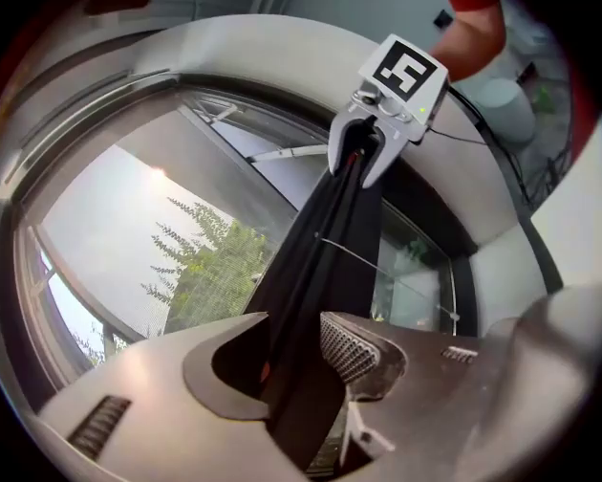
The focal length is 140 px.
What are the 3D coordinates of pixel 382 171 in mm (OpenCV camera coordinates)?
(110, -94, 170)

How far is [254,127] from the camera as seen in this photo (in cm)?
40.4

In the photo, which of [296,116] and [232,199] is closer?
[296,116]

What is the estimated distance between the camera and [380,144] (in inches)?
6.15

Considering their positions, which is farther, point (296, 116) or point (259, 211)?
point (259, 211)

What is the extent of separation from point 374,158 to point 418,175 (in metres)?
0.326

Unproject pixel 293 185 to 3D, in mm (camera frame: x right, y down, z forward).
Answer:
(-29, -229, 567)

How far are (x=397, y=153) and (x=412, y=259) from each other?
25.15 inches

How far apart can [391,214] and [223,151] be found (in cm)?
69.3

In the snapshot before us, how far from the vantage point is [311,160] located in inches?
17.49

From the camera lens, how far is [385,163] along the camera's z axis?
0.160m

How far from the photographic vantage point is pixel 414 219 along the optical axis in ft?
1.516

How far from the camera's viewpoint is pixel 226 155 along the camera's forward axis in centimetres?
48.8

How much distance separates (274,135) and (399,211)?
0.506 m

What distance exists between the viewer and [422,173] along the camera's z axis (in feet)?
1.114

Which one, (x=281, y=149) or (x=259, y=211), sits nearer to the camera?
(x=281, y=149)

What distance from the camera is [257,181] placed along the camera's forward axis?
21.07 inches

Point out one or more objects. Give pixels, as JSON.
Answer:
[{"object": "thin cord", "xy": [379, 268]}, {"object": "bar", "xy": [322, 264]}]
